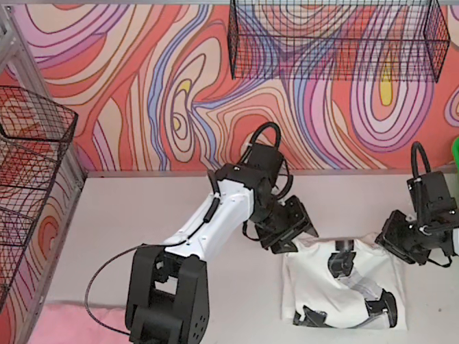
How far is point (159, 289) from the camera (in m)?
0.676
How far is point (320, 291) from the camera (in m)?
0.978
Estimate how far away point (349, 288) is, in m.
0.999
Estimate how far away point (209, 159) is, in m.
1.255
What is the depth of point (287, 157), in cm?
126.1
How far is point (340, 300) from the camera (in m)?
0.957
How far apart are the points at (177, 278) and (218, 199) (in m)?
0.156
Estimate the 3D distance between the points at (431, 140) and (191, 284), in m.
0.788
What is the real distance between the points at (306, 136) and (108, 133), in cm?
47.2
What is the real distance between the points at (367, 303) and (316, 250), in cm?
15.4
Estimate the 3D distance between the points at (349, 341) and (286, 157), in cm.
51.5
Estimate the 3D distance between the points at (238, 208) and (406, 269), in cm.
45.4
